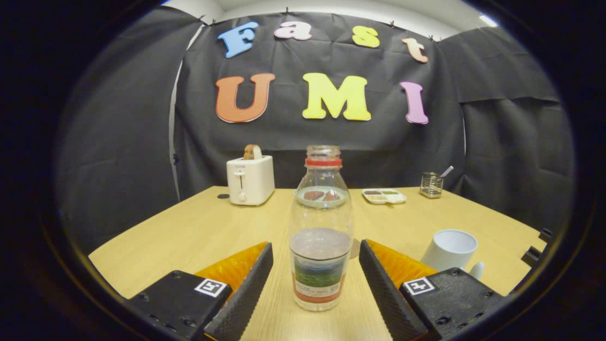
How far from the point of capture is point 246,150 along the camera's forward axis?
0.622 metres

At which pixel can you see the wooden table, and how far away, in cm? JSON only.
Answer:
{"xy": [189, 235], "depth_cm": 34.5}

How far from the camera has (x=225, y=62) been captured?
758mm

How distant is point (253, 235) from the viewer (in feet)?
1.227

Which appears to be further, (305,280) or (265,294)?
(265,294)

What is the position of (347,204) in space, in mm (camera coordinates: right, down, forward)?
(38, 33, 146)

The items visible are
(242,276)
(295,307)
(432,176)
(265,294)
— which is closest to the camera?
(242,276)

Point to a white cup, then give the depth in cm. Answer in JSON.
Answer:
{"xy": [449, 250], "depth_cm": 13.8}

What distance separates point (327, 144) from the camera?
31.83 inches

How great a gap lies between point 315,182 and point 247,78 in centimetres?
89.0

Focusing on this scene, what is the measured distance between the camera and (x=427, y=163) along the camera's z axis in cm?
84.0

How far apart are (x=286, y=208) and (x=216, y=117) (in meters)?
0.633

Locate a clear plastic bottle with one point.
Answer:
(321, 230)

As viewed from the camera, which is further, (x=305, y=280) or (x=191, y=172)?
(x=191, y=172)

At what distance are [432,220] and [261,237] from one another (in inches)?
18.18

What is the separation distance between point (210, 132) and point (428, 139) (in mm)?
1178

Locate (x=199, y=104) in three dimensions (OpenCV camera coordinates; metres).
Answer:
(-0.549, -0.400, 0.762)

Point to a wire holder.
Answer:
(430, 184)

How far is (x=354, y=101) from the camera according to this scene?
80.2cm

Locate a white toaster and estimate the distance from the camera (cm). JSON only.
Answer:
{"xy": [250, 180], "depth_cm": 54.5}

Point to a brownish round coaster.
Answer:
(354, 249)

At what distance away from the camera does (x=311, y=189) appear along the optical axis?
14.6cm

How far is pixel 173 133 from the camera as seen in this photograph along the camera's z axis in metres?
0.776
